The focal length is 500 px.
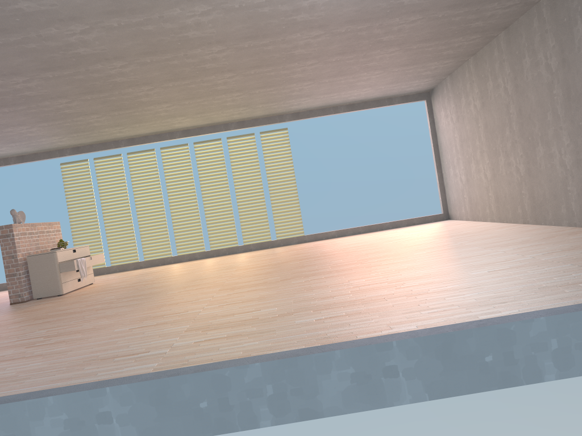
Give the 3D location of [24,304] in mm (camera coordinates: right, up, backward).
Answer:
(-3456, -1115, -6527)

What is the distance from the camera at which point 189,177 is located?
961 cm

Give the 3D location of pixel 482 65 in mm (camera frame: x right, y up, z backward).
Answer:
(2697, 2160, -7107)

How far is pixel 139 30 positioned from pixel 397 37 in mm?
2981

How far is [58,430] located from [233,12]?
3.71 metres

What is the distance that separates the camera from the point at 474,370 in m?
1.84

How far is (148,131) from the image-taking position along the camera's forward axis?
9.17 meters

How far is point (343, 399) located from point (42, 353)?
7.56 ft

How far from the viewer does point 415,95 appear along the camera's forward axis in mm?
9590

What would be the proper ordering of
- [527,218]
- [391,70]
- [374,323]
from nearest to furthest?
[374,323] → [527,218] → [391,70]

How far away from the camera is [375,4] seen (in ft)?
15.7

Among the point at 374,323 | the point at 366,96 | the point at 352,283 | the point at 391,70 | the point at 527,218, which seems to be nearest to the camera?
the point at 374,323

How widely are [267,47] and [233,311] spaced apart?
3.19 meters

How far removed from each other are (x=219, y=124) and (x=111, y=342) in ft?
22.1

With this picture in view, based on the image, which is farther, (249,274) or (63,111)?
(63,111)

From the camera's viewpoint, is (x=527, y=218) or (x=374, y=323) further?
(x=527, y=218)

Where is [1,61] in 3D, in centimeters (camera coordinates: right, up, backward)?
(-271, 147, -473)

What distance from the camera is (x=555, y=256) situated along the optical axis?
383 cm

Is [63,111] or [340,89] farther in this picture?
[340,89]

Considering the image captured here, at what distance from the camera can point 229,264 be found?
7.58 meters

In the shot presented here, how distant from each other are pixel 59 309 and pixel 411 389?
4631 mm

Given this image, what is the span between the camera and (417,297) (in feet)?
10.4

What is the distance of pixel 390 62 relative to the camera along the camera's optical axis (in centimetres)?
697
